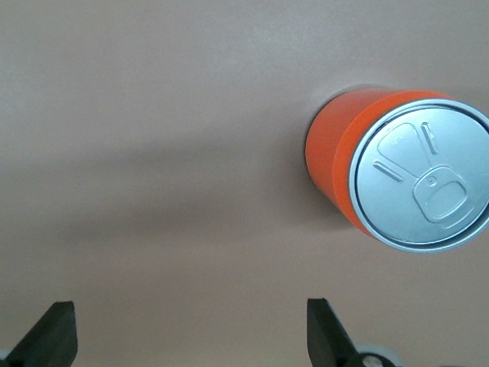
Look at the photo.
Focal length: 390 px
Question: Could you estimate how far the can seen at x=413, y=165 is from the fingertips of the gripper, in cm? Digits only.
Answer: 33.2

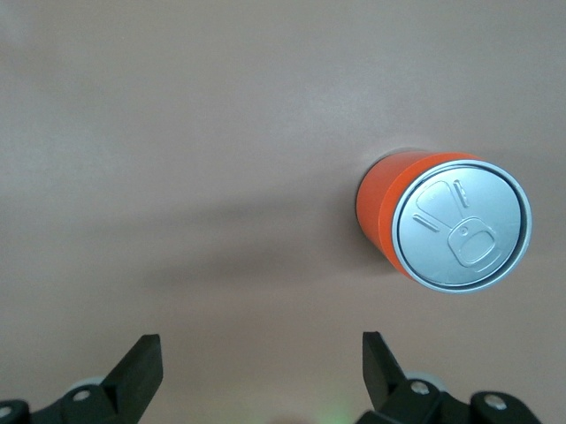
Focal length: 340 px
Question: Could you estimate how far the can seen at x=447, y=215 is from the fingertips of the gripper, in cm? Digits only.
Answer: 32.6

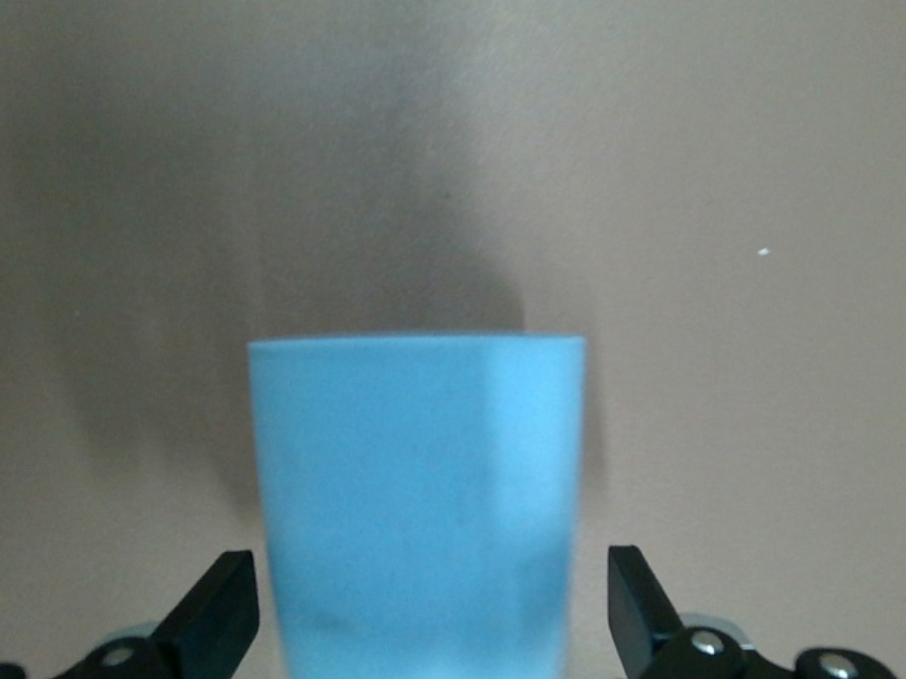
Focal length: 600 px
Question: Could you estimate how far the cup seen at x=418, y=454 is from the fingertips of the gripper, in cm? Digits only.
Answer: 5.5

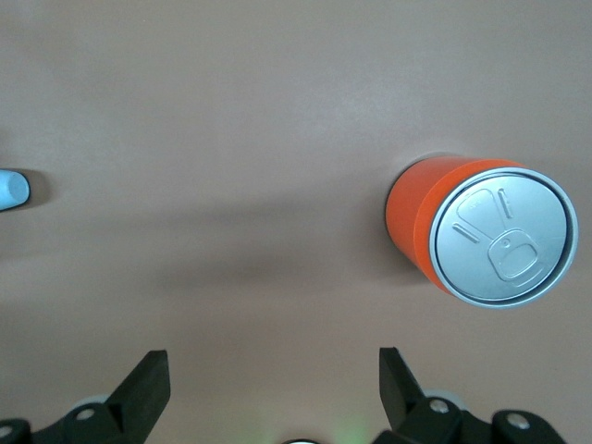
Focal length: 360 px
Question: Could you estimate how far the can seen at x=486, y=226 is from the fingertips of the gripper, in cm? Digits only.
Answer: 33.4

